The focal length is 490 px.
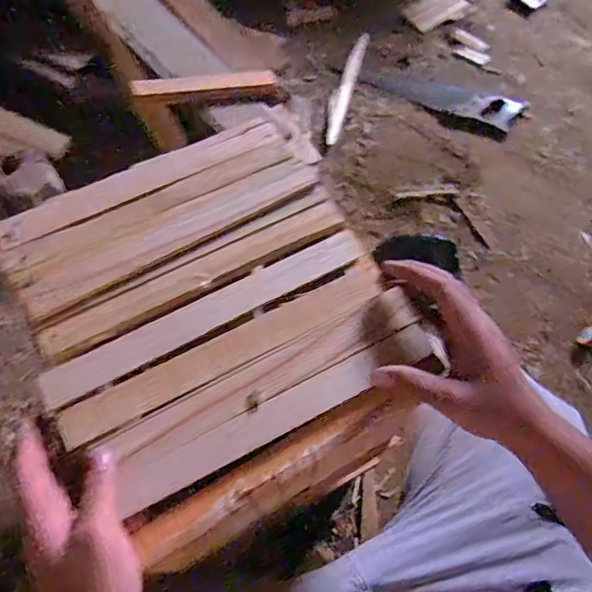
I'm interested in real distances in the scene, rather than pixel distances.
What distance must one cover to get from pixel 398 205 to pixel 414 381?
0.812 m

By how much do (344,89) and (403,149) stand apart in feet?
0.698

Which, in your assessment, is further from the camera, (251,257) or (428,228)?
(428,228)

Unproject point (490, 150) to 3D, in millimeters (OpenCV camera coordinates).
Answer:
(474, -355, 1211)

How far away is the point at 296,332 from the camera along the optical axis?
1.416 ft

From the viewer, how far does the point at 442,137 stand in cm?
123.6

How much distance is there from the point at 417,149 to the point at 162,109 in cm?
61.7

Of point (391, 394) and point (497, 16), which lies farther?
point (497, 16)

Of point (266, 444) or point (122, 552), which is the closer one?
point (122, 552)

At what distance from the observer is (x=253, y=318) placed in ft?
1.432

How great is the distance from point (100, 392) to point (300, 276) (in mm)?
199

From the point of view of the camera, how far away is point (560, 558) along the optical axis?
49.2 cm

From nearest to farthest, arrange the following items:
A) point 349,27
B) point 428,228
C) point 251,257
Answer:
point 251,257
point 428,228
point 349,27

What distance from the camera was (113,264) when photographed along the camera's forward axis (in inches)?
18.27

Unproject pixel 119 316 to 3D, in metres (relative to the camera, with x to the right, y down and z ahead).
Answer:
(-0.156, 0.018, 0.436)

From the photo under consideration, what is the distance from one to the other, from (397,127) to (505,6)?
56.1cm

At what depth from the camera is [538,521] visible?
1.665 ft

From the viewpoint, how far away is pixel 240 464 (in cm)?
38.8

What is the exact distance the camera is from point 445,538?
0.523 meters

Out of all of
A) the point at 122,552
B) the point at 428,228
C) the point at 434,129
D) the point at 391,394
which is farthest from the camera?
the point at 434,129

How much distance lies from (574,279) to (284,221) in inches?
32.50

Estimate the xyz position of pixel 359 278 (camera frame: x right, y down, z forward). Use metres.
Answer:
(0.059, -0.016, 0.456)

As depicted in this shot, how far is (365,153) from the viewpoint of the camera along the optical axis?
45.62 inches
